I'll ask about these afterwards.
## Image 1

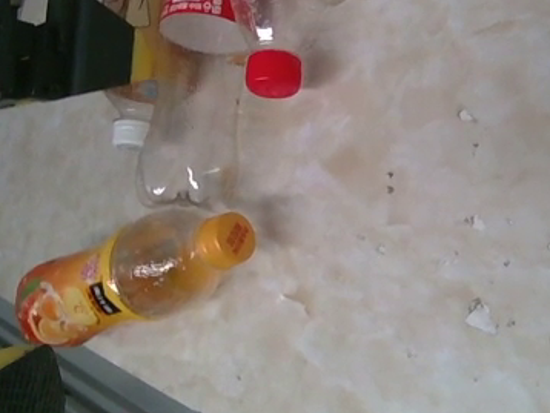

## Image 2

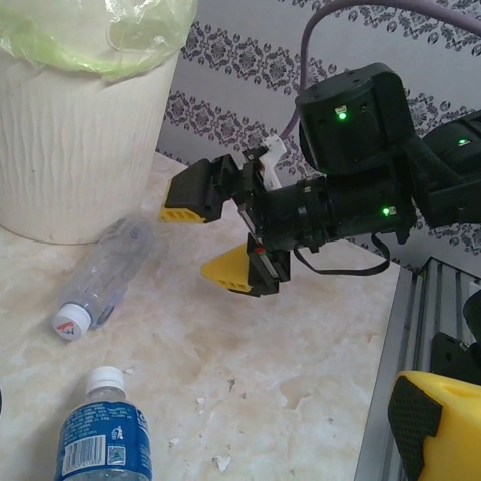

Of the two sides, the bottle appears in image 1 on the left.
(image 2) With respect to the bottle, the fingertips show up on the right side of the frame.
